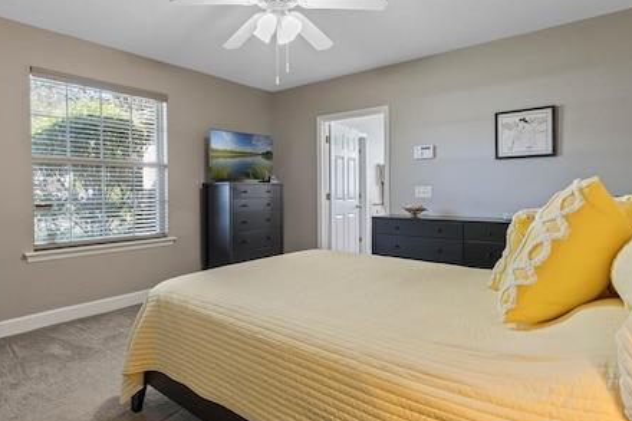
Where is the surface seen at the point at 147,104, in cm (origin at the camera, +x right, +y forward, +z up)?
(-177, 377, 111)

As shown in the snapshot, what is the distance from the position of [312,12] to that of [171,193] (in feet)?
7.60

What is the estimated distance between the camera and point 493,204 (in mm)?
3879

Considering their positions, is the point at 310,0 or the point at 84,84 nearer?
the point at 310,0

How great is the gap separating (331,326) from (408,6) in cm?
255

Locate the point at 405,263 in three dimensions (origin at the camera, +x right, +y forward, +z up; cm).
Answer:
(54, 254, -33)

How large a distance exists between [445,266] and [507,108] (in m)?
2.05

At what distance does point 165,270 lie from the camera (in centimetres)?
399

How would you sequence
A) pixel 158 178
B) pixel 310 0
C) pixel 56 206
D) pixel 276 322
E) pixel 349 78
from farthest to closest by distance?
pixel 349 78 > pixel 158 178 > pixel 56 206 > pixel 310 0 > pixel 276 322

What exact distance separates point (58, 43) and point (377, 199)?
5336mm

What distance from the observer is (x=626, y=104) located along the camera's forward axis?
130 inches

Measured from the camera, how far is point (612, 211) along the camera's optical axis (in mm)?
1320

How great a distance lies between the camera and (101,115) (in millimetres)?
3370

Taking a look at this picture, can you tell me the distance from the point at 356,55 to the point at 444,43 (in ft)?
2.63

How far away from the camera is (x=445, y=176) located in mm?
4099

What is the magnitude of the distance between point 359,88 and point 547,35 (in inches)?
70.0

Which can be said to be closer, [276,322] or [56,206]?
[276,322]

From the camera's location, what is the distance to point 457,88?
13.0 ft

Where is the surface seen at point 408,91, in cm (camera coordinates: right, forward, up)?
(95, 424, 128)

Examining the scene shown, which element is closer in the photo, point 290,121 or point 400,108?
point 400,108

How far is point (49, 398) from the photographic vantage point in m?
1.97

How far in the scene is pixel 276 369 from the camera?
1.33 metres

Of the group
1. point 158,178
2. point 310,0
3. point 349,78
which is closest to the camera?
point 310,0
